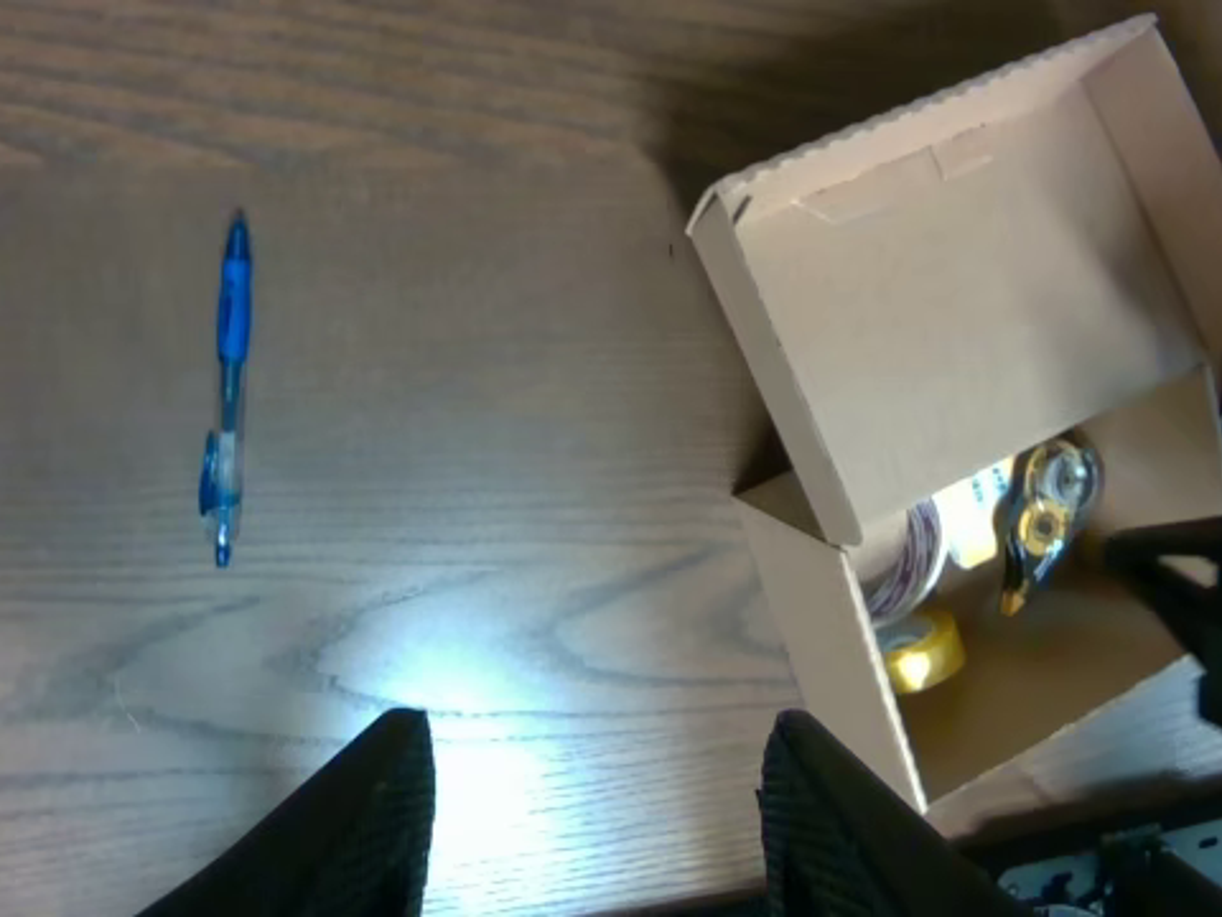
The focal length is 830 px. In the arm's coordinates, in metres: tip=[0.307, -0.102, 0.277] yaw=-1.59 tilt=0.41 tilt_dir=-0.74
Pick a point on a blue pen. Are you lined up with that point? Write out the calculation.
Blue pen: pixel (220, 462)
Where the gripper would land: (408, 441)
Offset right in the image ≈ -0.078 m
Offset up in the image ≈ -0.006 m
Image right, in the arm's axes = (cos(yaw), sin(yaw)) = (cos(-1.59), sin(-1.59)) = (-0.019, -1.000)
Image up, in the arm's axes = (-sin(yaw), cos(yaw)) = (1.000, -0.019)
Move = offset right * image right + offset up * image up = -0.078 * (-0.019, -1.000) + (-0.006) * (1.000, -0.019) = (-0.005, 0.078) m
New position = tip + move = (0.307, -0.102) + (-0.005, 0.078) = (0.302, -0.024) m
Distance to move = sqrt((-0.005)^2 + 0.078^2) = 0.078 m
Lined up (within 0.02 m)? 0.078 >= 0.02, so no
